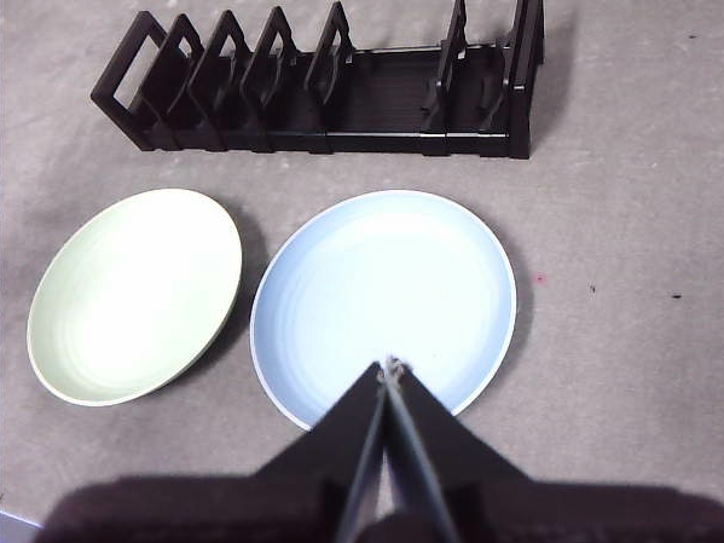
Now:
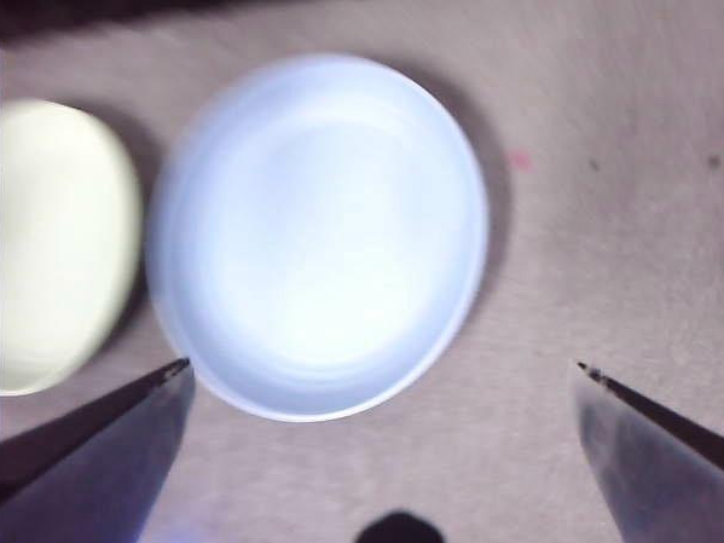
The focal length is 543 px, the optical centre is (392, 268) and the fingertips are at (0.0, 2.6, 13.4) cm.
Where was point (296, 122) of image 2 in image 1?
[378, 231]
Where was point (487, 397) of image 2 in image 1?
[503, 449]
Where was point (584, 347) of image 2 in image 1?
[582, 417]
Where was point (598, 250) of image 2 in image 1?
[595, 347]
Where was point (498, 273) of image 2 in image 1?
[520, 356]
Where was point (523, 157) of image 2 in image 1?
[541, 276]
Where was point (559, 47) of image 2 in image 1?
[572, 212]
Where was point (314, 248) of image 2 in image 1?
[379, 317]
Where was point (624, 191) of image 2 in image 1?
[615, 309]
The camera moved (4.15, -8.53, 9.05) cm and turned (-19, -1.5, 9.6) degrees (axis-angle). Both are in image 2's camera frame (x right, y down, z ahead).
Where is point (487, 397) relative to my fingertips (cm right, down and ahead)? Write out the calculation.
Match in image 1: (503, 449)
Lens distortion: small
With the camera's turn undone = (503, 449) rotated by (19, 1.5, -9.6) degrees = (525, 243)
Disparity in y = 243 − 397 = -154 px
Pixels from centre = 243 − 268 = -25 px
Depth = (focal length × move down − pixels from centre × move ahead) ÷ disparity = (543 × (-8.53) − (-25) × 9.05) ÷ (-154) = (-4631.79 − (-226.25)) ÷ (-154) = -4405.54 ÷ (-154) = 28.6 cm
Right of the camera = (x − centre x) × depth ÷ focal length = (487 − 392) × 28.6 ÷ 543 = 5.0 cm
Down from the camera = (y − centre y) × depth ÷ focal length = (397 − 268) × 28.6 ÷ 543 = 6.8 cm
From the fingertips = (right, down, depth) − fingertips = (5.0, 6.8, 28.6) − (0.0, 2.6, 13.4) = (5.0, 4.2, 15.2) cm
Between the fingers? no
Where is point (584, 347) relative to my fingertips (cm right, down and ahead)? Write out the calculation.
Match in image 1: (582, 417)
Lens distortion: small
With the camera's turn undone = (582, 417) rotated by (19, 1.5, -9.6) degrees = (600, 200)
Disparity in y = 200 − 347 = -147 px
Pixels from centre = 200 − 268 = -68 px
Depth = (focal length × move down − pixels from centre × move ahead) ÷ disparity = (543 × (-8.53) − (-68) × 9.05) ÷ (-147) = (-4631.79 − (-615.4)) ÷ (-147) = -4016.39 ÷ (-147) = 27.3 cm
Right of the camera = (x − centre x) × depth ÷ focal length = (584 − 392) × 27.3 ÷ 543 = 9.7 cm
Down from the camera = (y − centre y) × depth ÷ focal length = (347 − 268) × 27.3 ÷ 543 = 4.0 cm
From the fingertips = (right, down, depth) − fingertips = (9.7, 4.0, 27.3) − (0.0, 2.6, 13.4) = (9.7, 1.4, 13.9) cm
Between the fingers? no
